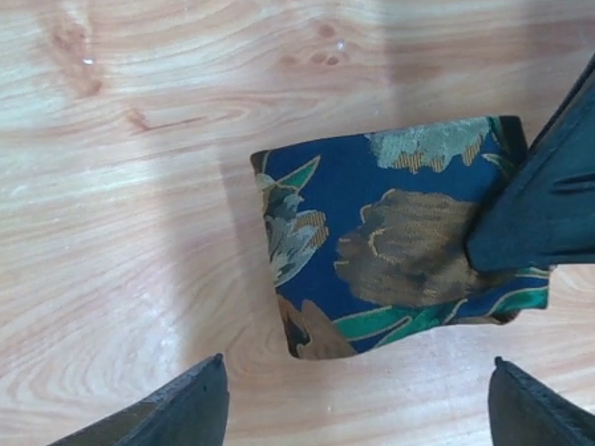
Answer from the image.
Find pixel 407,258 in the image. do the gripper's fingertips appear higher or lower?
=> Lower.
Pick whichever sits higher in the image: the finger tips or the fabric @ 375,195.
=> The fabric @ 375,195.
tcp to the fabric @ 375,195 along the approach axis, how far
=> 5.3 centimeters.
